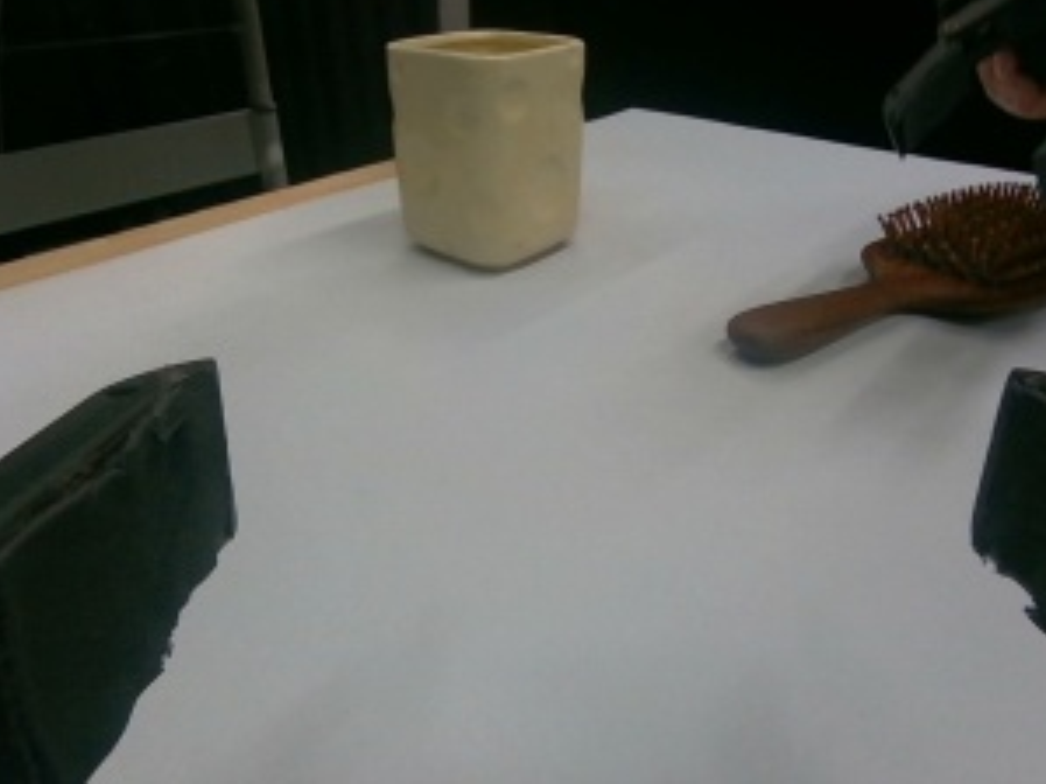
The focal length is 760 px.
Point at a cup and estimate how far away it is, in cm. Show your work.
Location: (488, 145)
Edges: (393, 148), (582, 148)
Apparent size = 582 - 393 = 189 px
Actual size ≈ 10.0 cm
Distance = focal length · actual size / apparent size = 760 · 10.0 / 189 = 40.2 cm
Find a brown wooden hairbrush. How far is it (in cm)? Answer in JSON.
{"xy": [928, 278], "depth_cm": 36.4}
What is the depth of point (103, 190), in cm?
163.7
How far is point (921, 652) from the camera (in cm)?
19.6
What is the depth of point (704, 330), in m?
0.349
